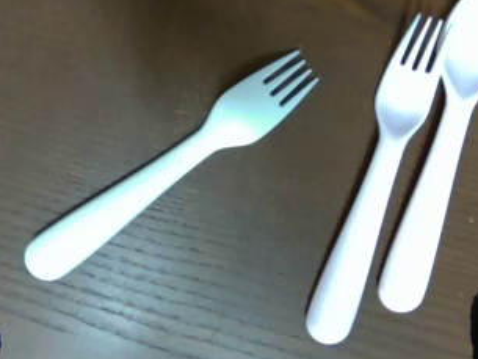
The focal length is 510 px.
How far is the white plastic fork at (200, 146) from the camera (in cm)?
23.7
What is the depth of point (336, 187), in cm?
24.3
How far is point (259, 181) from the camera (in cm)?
24.1
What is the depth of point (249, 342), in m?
0.25
